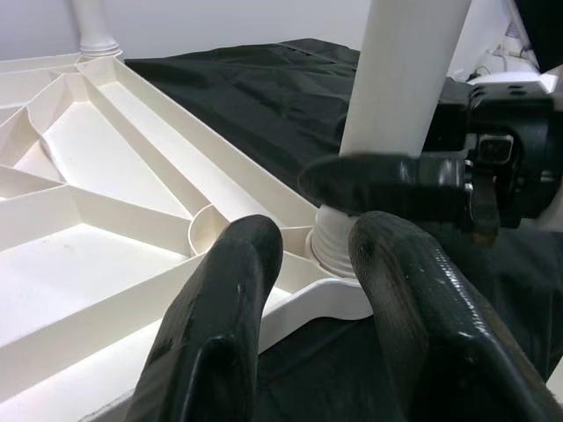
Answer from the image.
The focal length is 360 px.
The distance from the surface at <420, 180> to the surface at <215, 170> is seventeen centimetres.
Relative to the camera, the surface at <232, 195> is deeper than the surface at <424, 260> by eighteen centimetres.
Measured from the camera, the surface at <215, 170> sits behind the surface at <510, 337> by twenty-two centimetres.
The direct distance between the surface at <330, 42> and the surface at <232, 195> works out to sixty-three centimetres.
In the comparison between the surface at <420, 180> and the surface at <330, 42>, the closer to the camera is the surface at <420, 180>.
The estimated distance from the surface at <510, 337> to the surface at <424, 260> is two centimetres.
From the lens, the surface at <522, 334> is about twenty-three centimetres away.
